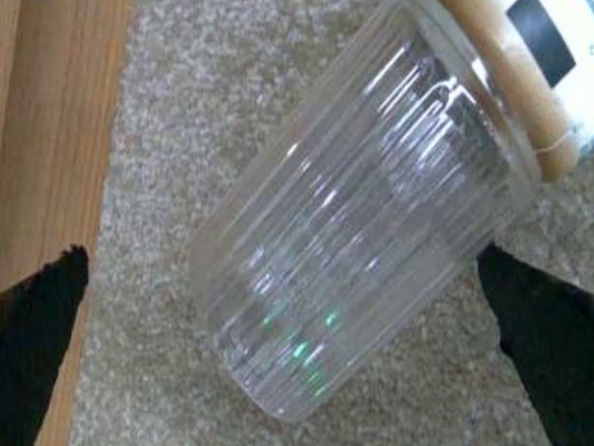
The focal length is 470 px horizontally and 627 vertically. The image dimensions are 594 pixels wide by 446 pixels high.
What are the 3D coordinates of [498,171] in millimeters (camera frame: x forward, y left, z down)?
(113, -45, -8)

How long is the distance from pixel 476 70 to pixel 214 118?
10.9 centimetres

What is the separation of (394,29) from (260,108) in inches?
2.90

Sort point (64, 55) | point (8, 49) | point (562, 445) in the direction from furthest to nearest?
point (64, 55) → point (8, 49) → point (562, 445)

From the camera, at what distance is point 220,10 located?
7.58 inches

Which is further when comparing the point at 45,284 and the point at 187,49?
the point at 187,49

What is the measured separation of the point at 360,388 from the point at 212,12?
125mm

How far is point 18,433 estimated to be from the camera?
0.271 feet

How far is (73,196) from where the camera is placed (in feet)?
0.646

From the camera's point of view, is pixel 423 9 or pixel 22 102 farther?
pixel 22 102

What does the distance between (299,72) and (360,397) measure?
0.088 meters

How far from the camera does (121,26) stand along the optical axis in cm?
21.1

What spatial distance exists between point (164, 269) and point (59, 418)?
2.98 inches

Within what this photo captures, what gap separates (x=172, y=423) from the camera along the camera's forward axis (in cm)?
18.3

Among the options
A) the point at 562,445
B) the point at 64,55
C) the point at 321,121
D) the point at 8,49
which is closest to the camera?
the point at 562,445

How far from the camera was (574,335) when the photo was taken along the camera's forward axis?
94mm

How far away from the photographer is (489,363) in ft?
0.455

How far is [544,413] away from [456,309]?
1.73 inches

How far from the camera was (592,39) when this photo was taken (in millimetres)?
99

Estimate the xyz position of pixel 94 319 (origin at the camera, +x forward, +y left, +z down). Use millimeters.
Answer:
(207, 93, 33)

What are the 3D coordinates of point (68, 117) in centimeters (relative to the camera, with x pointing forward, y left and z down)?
(19.1, 9.6, -3.3)

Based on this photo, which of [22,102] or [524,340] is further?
[22,102]

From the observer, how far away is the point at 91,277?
0.209 meters
